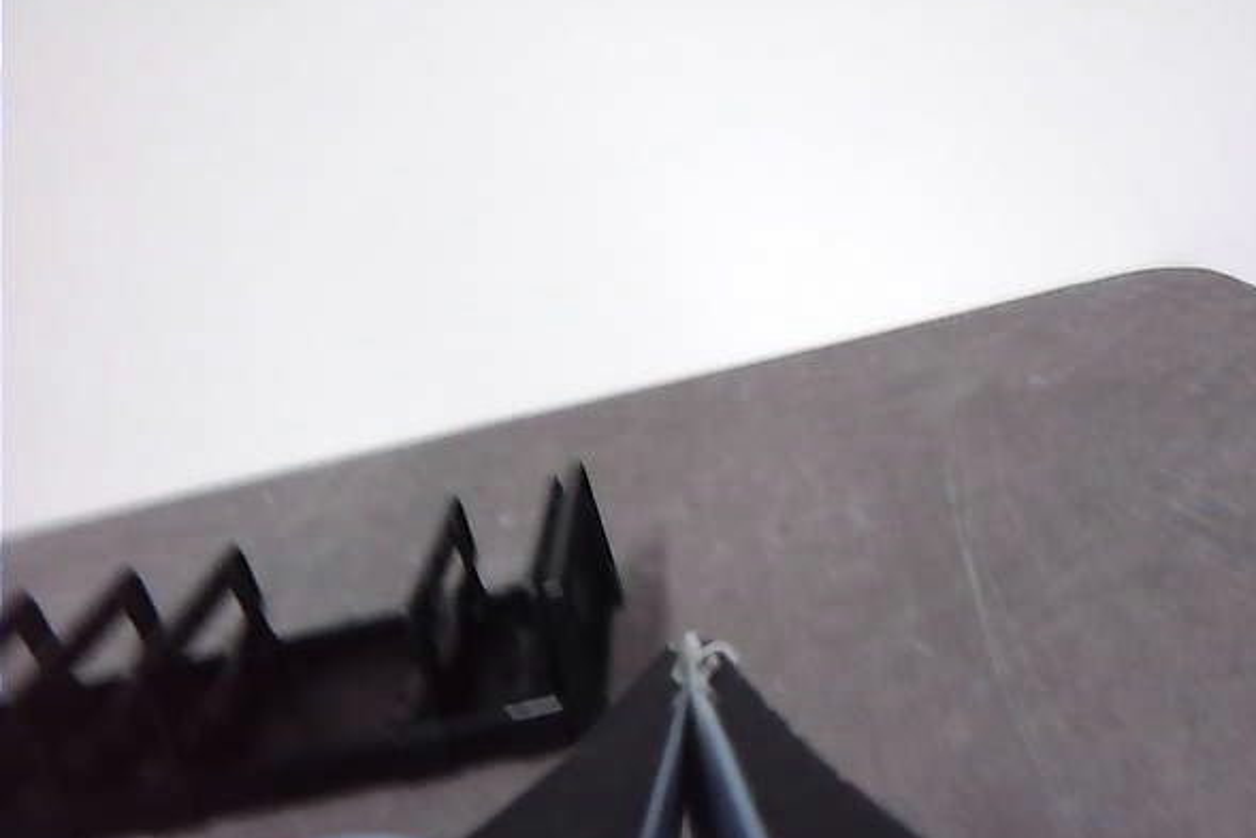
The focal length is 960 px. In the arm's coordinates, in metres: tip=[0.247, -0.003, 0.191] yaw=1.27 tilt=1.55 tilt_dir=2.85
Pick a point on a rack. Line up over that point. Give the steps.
Rack: pixel (299, 659)
Spot straight below the gripper: below the image
Offset right in the image: about -0.240 m
Offset up in the image: about 0.312 m
Image right, in the arm's axes = (cos(yaw), sin(yaw)) = (cos(1.27), sin(1.27)) = (0.296, 0.955)
Image up, in the arm's axes = (-sin(yaw), cos(yaw)) = (-0.955, 0.296)
Move = offset right * image right + offset up * image up = -0.240 * (0.296, 0.955) + 0.312 * (-0.955, 0.296) = (-0.369, -0.137) m
Target = tip + move = (0.247, -0.003) + (-0.369, -0.137) = (-0.122, -0.140) m
Length of the move = sqrt((-0.369)^2 + (-0.137)^2) = 0.394 m
Already lined up (within 0.02 m)? 0.394 >= 0.02, so no
